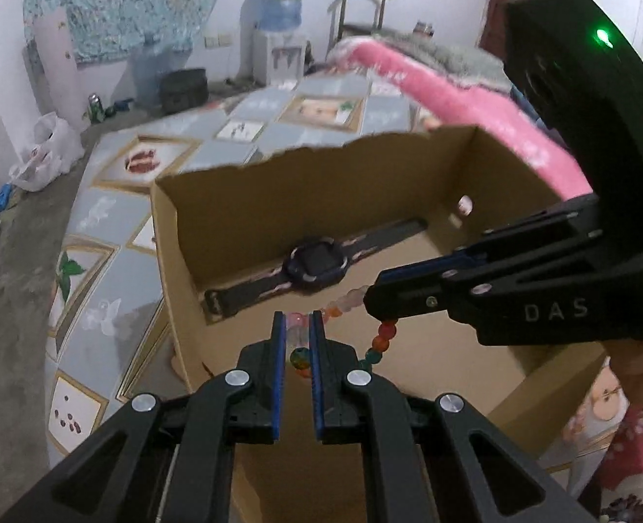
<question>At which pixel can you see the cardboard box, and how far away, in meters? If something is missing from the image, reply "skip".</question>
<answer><275, 190>, 0.20 metres</answer>
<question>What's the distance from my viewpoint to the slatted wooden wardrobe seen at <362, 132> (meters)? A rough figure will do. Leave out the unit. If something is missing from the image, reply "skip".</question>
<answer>skip</answer>
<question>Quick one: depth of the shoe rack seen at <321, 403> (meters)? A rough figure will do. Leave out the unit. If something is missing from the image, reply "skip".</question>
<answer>skip</answer>
